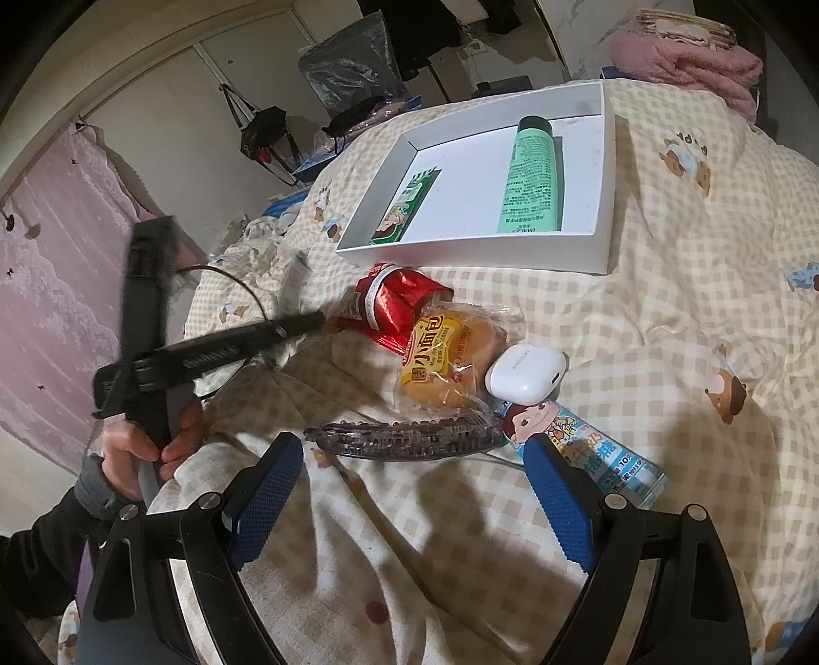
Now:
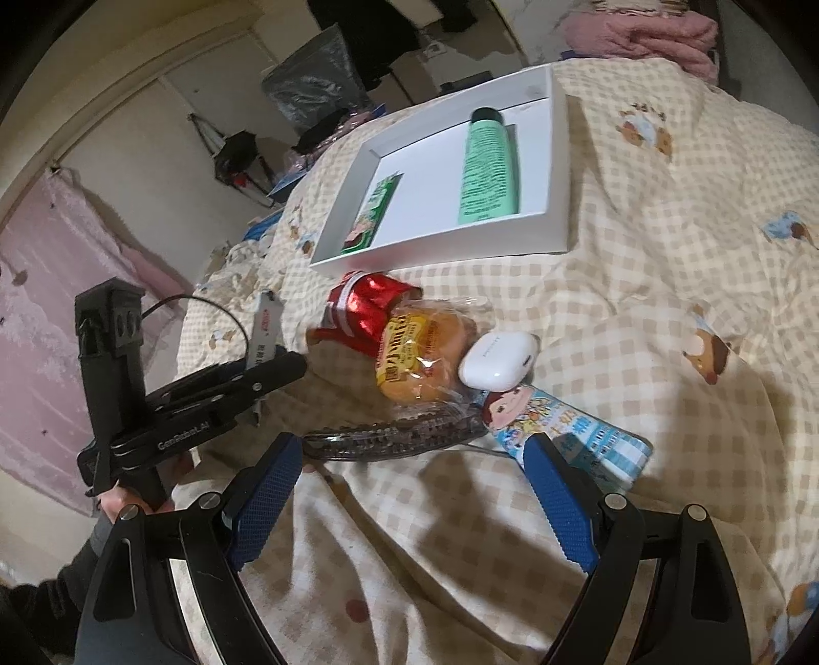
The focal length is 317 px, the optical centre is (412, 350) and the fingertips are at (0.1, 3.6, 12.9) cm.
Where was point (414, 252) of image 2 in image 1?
[448, 253]
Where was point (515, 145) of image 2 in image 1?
[560, 158]
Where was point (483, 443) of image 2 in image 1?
[502, 454]
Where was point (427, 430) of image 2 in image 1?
[449, 436]
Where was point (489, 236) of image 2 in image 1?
[530, 248]
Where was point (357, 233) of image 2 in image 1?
[388, 224]
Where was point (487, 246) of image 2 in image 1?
[526, 257]
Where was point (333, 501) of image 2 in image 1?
[351, 500]
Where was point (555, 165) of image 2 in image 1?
[604, 188]
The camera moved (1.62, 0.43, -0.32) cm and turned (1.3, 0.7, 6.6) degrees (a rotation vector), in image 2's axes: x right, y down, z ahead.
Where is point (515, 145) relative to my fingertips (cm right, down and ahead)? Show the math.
Match in image 1: (560, 158)
Lens distortion: too large to triangulate
Estimated depth ~ 22.0 cm
Right of the camera ~ 8.8 cm
Down from the camera ~ -17.7 cm
From the fingertips = (right, down, depth) - fingertips = (8.8, -17.7, 22.0) - (0.1, 3.6, 12.9) = (8.7, -21.3, 9.1) cm
If I closed now, would that point be between the fingertips? no
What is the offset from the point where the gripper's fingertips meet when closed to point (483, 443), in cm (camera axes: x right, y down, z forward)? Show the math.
Match in image 1: (502, 454)
Lens distortion: too large to triangulate
Estimated depth ~ 17.8 cm
Right of the camera ~ 4.2 cm
Down from the camera ~ 5.5 cm
From the fingertips = (right, down, depth) - fingertips = (4.2, 5.5, 17.8) - (0.1, 3.6, 12.9) = (4.1, 1.9, 4.9) cm
If I closed now, would that point be between the fingertips? no
